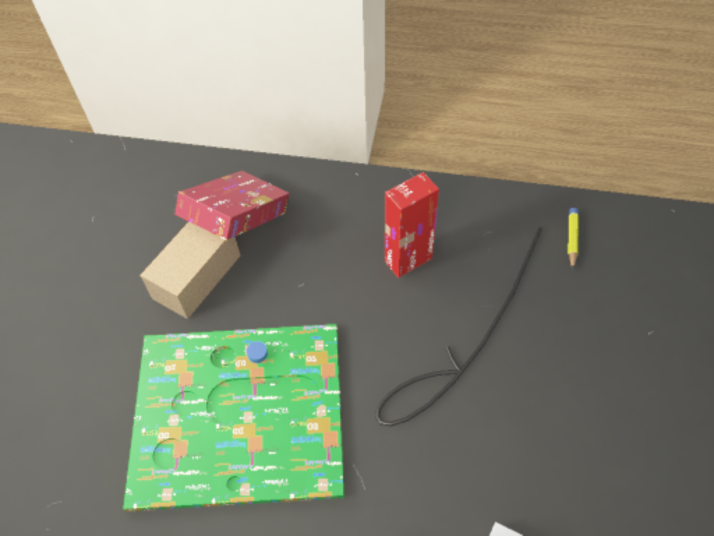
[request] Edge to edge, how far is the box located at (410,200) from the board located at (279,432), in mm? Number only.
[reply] 94
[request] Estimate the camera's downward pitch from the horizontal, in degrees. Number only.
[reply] 57
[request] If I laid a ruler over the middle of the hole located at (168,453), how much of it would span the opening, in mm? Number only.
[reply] 32
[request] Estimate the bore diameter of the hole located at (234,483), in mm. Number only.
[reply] 15
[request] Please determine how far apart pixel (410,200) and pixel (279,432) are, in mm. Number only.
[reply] 264
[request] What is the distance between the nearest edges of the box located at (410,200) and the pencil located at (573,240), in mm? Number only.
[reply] 155
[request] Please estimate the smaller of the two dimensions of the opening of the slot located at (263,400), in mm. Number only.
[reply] 52
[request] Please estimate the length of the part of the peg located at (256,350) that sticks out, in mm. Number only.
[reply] 9
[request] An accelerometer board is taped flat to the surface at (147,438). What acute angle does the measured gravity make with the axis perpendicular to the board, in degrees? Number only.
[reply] 0
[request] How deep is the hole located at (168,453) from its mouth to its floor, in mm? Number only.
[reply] 3
